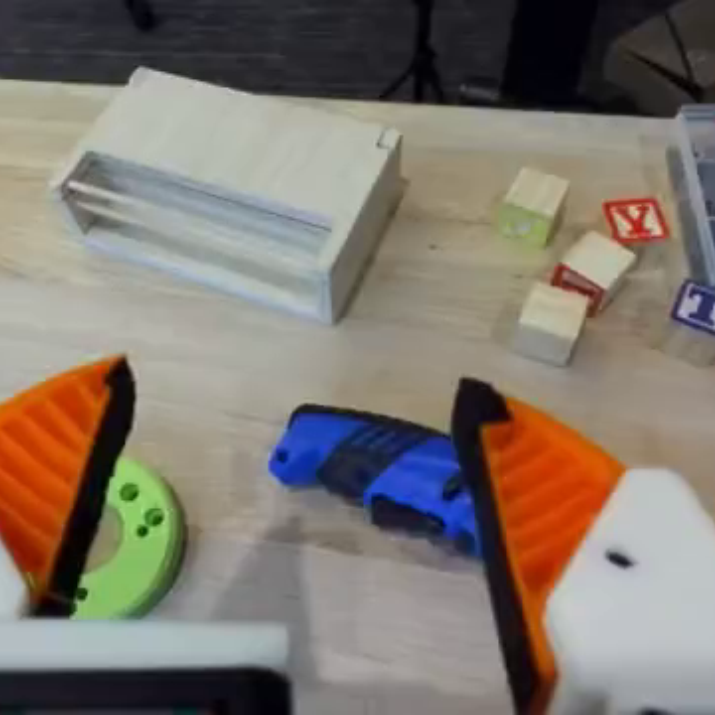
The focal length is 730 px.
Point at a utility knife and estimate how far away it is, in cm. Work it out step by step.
Location: (372, 471)
Edges: (369, 517), (403, 419)
Size in the image = √((403 − 369)² + (517 − 419)²) = 104 px
True size ≈ 5.0 cm
Distance from the camera = focal length × true size ÷ size in the image = 730 × 5.0 ÷ 104 = 35.1 cm
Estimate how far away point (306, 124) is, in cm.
43.5
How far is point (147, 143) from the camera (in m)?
0.442
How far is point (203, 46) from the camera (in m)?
1.959
